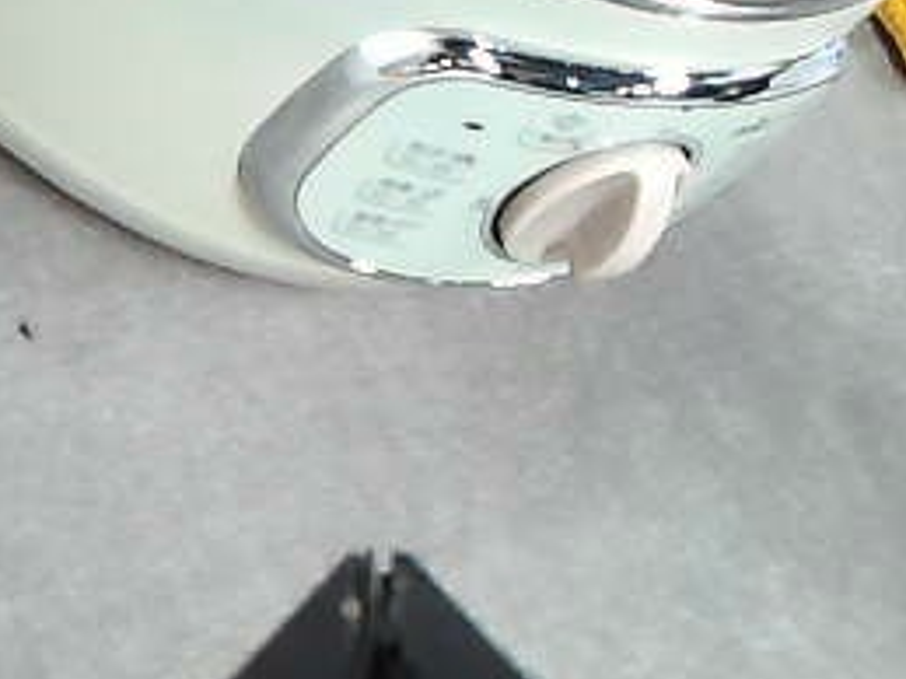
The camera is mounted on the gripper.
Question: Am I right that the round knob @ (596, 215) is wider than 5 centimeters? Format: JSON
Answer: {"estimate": false}

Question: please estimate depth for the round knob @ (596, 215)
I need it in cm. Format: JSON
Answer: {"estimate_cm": 30.4}

